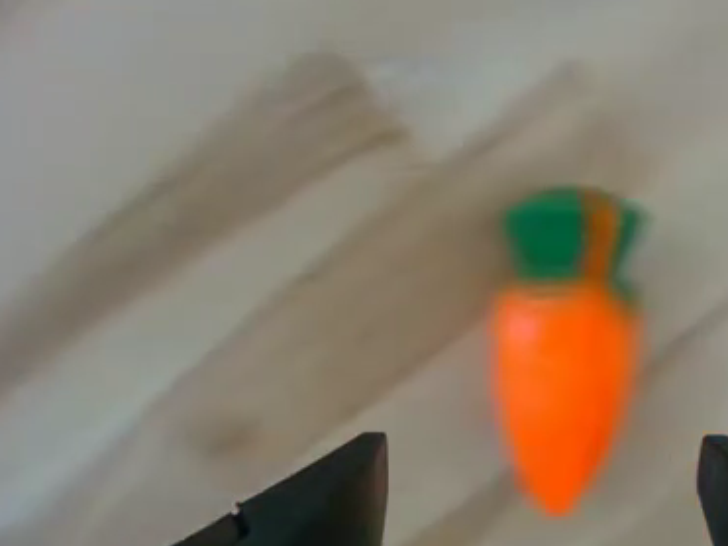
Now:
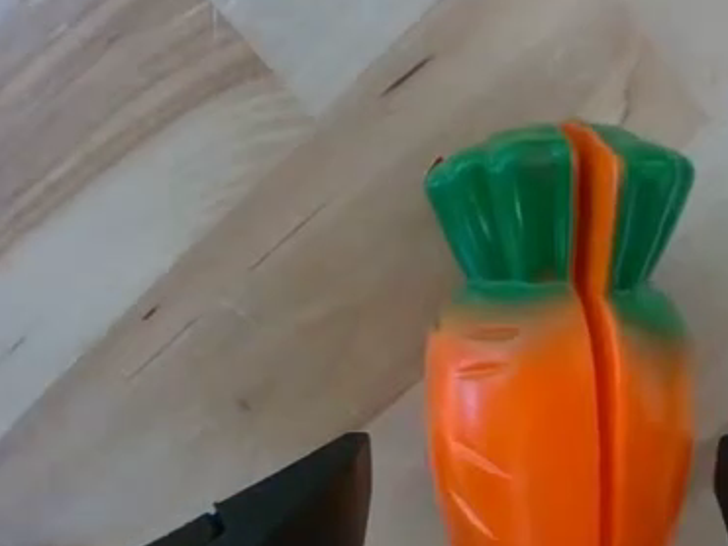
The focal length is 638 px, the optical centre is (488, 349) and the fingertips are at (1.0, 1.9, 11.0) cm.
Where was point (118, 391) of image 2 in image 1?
[289, 323]
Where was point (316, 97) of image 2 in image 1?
[432, 154]
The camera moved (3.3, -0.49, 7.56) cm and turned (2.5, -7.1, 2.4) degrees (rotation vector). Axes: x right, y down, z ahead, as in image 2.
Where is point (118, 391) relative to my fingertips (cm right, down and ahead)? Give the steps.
Match in image 1: (289, 323)
Lens distortion: small
Without the rotation = (289, 323) rotated by (-2.5, 7.1, -2.4) degrees = (373, 358)
Disparity in x = 373 - 118 = 255 px
Pixels from centre = 373 - 488 = -115 px
Depth = (focal length × move right - pixels from centre × move ahead) / disparity = (638 × 3.3 - (-115) × 7.56) / 255 = (2105.4 - (-869.4)) / 255 = 2974.8 / 255 = 11.7 cm
Right of the camera = (x - centre x) × depth / focal length = (118 - 488) × 11.7 / 638 = -6.8 cm
Down from the camera = (y - centre y) × depth / focal length = (391 - 349) × 11.7 / 638 = 0.8 cm
Offset = (right, down, depth) - fingertips = (-6.8, 0.8, 11.7) - (1.0, 1.9, 11.0) = (-7.8, -1.1, 0.7) cm
Would closing now pinch that exact spot? no
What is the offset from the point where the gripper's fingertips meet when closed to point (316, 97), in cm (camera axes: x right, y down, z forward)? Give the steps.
Match in image 1: (432, 154)
Lens distortion: small
Without the rotation = (432, 154) rotated by (-2.5, 7.1, -2.4) degrees = (504, 186)
Disparity in x = 504 - 316 = 188 px
Pixels from centre = 504 - 488 = 16 px
Depth = (focal length × move right - pixels from centre × move ahead) / disparity = (638 × 3.3 - 16 × 7.56) / 188 = (2105.4 - 120.96) / 188 = 1984.44 / 188 = 10.6 cm
Right of the camera = (x - centre x) × depth / focal length = (316 - 488) × 10.6 / 638 = -2.9 cm
Down from the camera = (y - centre y) × depth / focal length = (97 - 349) × 10.6 / 638 = -4.2 cm
Offset = (right, down, depth) - fingertips = (-2.9, -4.2, 10.6) - (1.0, 1.9, 11.0) = (-3.9, -6.1, -0.4) cm
Would closing now pinch that exact spot? no
